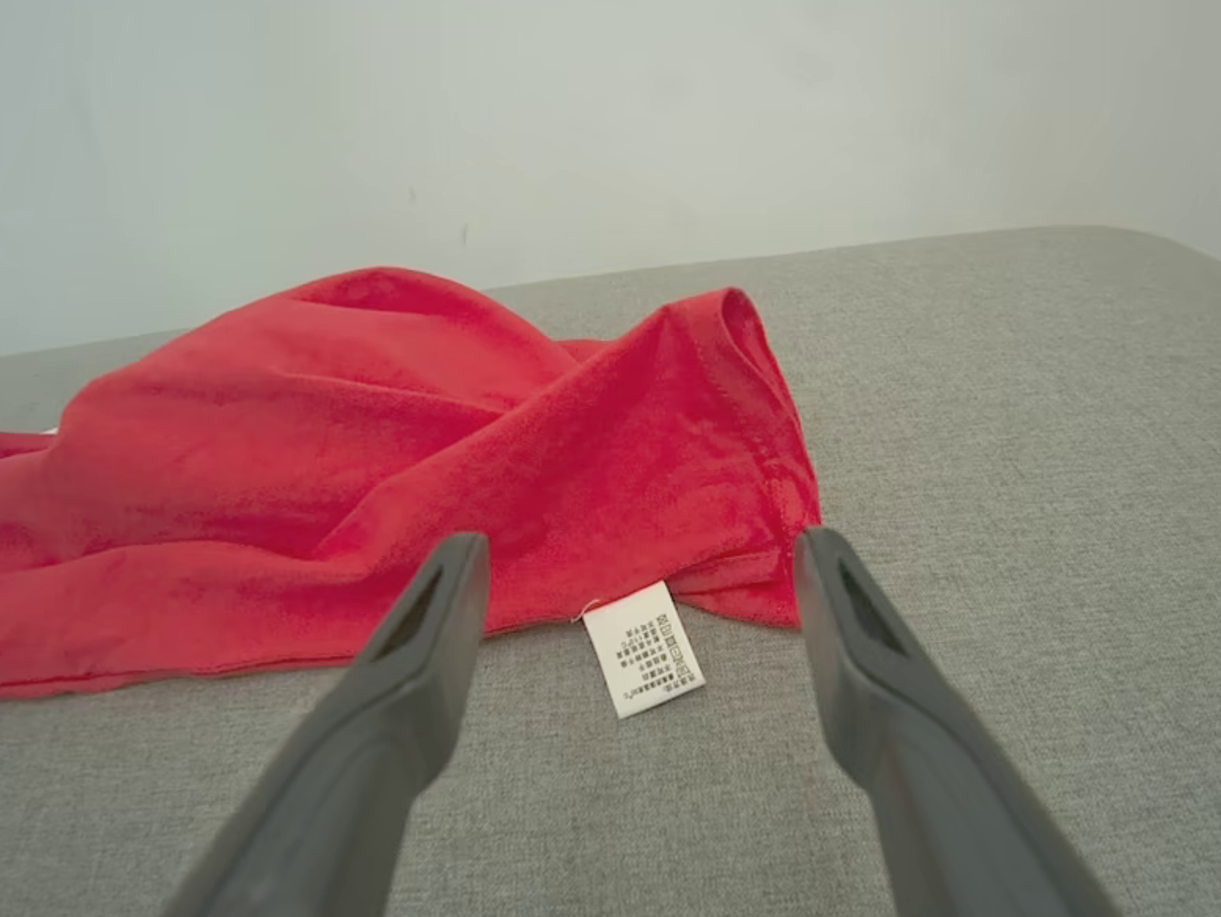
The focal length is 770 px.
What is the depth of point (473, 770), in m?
0.196
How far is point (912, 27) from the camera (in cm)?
56.0
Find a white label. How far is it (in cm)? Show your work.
Location: (644, 646)
Edge pixels: (622, 598), (663, 703)
Span in pixels = √((663 − 622)² + (703 − 598)²) = 113 px
Actual span ≈ 3.2 cm
Distance from the camera = focal length × actual span ÷ span in pixels = 770 × 3.2 ÷ 113 = 21.8 cm
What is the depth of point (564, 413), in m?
0.214
